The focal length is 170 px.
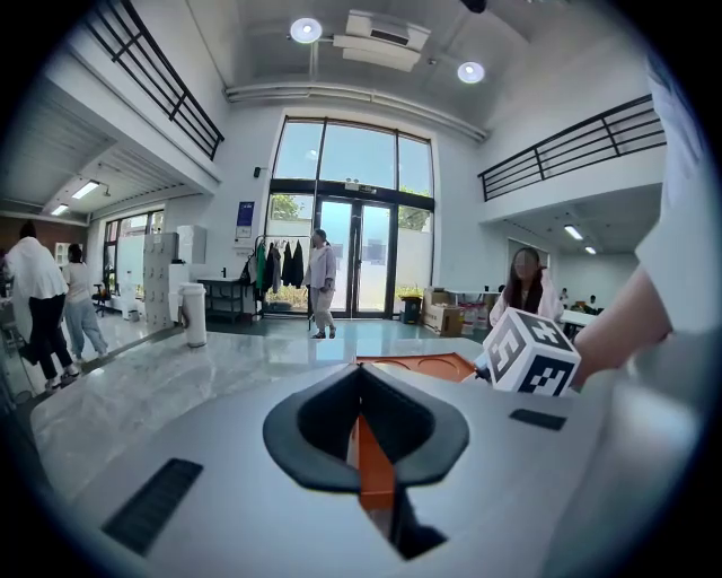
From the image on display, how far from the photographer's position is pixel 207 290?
2.397 metres

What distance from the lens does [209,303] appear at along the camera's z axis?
2431mm

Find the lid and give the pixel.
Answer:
(412, 365)

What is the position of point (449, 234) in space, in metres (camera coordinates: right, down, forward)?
(1.925, -1.072, 3.267)

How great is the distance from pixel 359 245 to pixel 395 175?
1743 millimetres

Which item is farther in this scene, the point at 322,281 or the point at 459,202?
the point at 459,202

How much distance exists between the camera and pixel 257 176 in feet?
8.224

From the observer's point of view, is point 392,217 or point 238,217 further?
point 392,217

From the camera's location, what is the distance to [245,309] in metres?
2.680

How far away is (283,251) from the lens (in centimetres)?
275.2

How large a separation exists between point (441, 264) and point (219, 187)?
4.619m

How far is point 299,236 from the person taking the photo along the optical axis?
288.4 centimetres

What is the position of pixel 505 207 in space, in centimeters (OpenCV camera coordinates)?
(307.0, -162.1, 269.5)

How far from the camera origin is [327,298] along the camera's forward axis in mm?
2101

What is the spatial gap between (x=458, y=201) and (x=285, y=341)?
4218 millimetres

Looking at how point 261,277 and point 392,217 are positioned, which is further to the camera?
point 392,217

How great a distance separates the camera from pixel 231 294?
236.3cm

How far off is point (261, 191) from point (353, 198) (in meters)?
1.723
